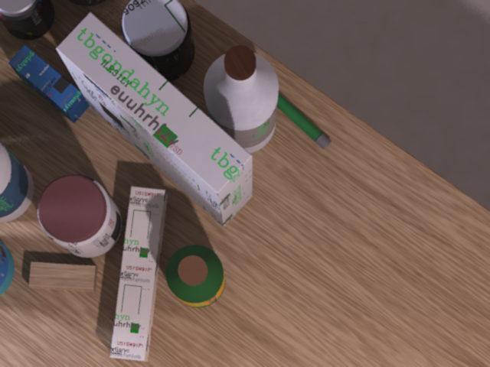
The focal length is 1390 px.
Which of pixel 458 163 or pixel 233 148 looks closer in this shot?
pixel 233 148

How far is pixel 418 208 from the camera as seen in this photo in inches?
61.89

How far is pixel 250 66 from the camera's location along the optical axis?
50.73 inches

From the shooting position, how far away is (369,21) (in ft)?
7.574

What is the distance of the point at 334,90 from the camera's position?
7.520ft

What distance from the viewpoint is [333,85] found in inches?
90.29

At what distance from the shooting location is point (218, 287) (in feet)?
4.779

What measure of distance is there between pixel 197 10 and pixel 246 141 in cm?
19.5

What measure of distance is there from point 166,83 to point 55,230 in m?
0.217

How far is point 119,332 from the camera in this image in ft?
4.944

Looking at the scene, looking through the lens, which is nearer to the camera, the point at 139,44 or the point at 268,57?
the point at 139,44

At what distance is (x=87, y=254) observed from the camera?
4.994ft

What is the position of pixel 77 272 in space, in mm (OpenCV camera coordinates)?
(-185, 99, 1542)

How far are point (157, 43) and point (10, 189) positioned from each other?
21.7cm

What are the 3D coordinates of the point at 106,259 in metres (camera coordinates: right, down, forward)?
(-0.156, 0.086, 1.566)

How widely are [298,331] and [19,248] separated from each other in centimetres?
32.8

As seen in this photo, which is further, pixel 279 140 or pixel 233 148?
pixel 279 140
